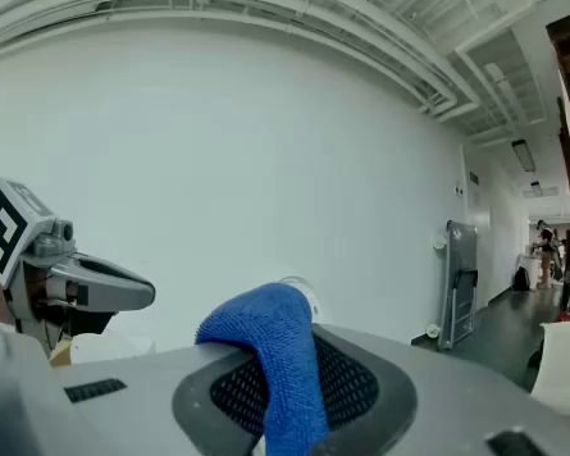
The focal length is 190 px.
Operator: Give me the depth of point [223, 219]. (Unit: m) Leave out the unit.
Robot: 0.941
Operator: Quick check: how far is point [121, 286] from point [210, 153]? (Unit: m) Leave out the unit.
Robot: 0.934
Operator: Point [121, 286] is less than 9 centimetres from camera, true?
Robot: nope
